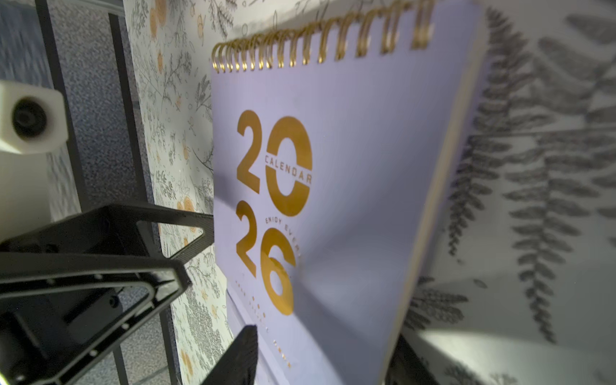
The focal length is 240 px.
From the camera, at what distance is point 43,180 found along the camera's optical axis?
14.6 centimetres

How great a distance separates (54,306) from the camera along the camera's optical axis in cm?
11.3

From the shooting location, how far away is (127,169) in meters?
0.47

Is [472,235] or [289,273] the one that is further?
[289,273]

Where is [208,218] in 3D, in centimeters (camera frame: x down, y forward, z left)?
(1.9, 19.1, 7.7)

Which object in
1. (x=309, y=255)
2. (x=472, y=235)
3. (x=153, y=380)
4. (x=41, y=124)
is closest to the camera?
(x=472, y=235)

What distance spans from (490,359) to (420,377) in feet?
0.08

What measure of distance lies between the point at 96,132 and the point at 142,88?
0.15 meters

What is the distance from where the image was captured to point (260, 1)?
129 millimetres

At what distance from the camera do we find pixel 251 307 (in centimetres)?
16.1

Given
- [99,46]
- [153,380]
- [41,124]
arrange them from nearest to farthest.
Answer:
[41,124]
[99,46]
[153,380]

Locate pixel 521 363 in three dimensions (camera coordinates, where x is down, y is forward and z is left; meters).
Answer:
(0.044, 0.064, -0.059)

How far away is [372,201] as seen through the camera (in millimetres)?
75

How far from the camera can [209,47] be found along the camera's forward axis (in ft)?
0.60

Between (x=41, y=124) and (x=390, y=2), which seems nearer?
(x=390, y=2)

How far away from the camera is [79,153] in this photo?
42.7cm

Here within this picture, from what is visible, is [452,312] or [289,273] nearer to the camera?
[452,312]

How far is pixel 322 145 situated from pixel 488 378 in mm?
86

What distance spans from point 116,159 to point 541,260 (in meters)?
0.58

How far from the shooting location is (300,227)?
0.341 feet

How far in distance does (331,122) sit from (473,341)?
7.9 cm

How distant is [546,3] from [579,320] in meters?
0.07

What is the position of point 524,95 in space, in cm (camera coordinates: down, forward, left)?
(-2.2, 5.7, -5.2)
